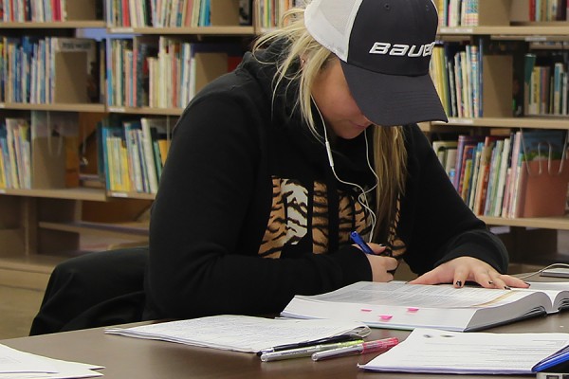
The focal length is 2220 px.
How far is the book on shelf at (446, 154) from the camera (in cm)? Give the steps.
Endpoints: (447, 140), (447, 172)
Actual size ~ 11.3 cm
Size in the image = 172 - 140 = 32 px
Depth = focal length * actual size / size in the image = 2220 * 11.3 / 32 = 783.9 cm
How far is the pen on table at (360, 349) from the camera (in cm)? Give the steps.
Endpoints: (311, 358), (399, 342)
Actual size ~ 15.5 cm
Size in the image = sqrt((399 - 311)**2 + (358 - 342)**2) = 89 px
Depth = focal length * actual size / size in the image = 2220 * 15.5 / 89 = 386.6 cm
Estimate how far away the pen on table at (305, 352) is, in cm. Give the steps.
Endpoints: (260, 357), (363, 342)
Actual size ~ 17.7 cm
Size in the image = sqrt((363 - 260)**2 + (357 - 342)**2) = 104 px
Depth = focal length * actual size / size in the image = 2220 * 17.7 / 104 = 377.8 cm
